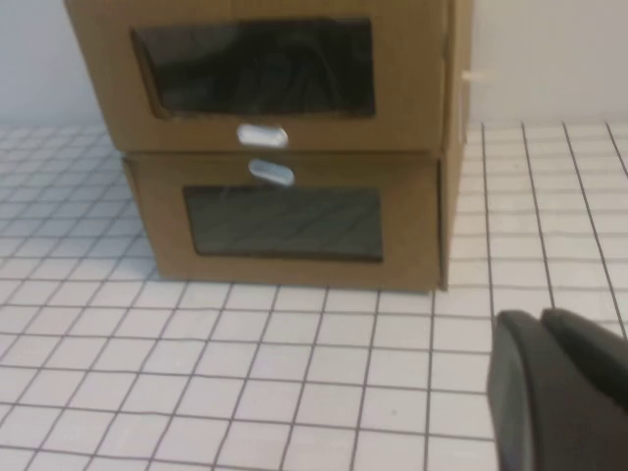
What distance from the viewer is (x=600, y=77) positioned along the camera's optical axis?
69.7cm

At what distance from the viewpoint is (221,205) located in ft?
1.737

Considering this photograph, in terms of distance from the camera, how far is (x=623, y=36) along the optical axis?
66.4 centimetres

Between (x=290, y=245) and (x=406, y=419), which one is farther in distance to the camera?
(x=290, y=245)

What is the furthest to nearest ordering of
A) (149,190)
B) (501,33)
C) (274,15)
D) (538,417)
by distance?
(501,33) → (149,190) → (274,15) → (538,417)

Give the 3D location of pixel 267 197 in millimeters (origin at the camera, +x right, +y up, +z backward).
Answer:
(-34, 39, -513)

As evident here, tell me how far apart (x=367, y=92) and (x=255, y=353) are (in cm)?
23.3

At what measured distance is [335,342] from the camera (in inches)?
19.68

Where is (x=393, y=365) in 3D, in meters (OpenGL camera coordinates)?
(0.069, -0.098, -0.470)

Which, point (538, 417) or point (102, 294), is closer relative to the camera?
point (538, 417)

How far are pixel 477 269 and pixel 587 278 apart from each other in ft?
0.299

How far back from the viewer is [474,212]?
62.4 cm

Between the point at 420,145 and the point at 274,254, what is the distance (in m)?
0.179

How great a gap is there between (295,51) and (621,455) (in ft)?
1.291

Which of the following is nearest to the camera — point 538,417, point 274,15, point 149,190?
point 538,417

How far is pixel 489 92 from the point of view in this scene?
2.428 ft

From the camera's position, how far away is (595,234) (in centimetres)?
56.8

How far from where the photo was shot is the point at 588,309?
1.606 feet

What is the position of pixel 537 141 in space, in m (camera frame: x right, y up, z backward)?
(0.278, 0.121, -0.720)

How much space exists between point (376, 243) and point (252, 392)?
0.163 meters

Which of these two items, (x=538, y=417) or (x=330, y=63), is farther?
(x=330, y=63)

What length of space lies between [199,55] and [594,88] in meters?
0.497

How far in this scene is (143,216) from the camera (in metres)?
0.556
